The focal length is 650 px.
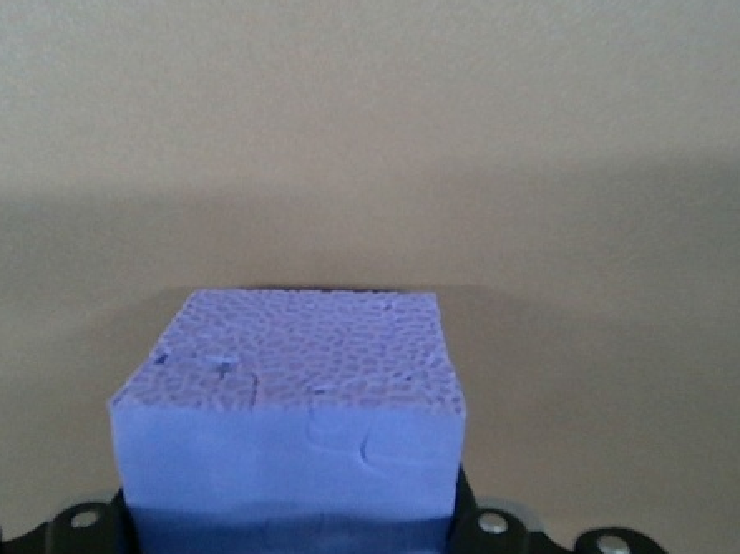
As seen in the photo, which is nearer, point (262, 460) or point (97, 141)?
point (262, 460)

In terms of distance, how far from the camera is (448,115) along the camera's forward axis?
6.32 inches

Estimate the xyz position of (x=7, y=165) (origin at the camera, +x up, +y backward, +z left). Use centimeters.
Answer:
(2.9, -16.2, 9.4)

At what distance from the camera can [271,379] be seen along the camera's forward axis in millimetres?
113

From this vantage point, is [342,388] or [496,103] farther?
[496,103]

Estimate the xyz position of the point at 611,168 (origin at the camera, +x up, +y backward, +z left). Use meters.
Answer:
(0.028, -0.166, -0.062)

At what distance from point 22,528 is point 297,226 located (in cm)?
12.8

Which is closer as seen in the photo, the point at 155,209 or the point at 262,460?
the point at 262,460

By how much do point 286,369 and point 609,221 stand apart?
99mm

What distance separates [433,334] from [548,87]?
0.233ft

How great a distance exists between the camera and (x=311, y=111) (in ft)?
0.52

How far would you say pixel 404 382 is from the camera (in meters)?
0.11

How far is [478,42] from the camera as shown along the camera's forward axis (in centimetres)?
15.5

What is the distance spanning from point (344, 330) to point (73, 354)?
9.0 cm

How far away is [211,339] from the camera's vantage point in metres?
0.13

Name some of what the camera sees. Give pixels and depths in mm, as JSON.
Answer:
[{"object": "purple block", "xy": [289, 403], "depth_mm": 105}]

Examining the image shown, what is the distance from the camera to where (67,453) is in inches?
7.38

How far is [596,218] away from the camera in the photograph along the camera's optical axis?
0.17m
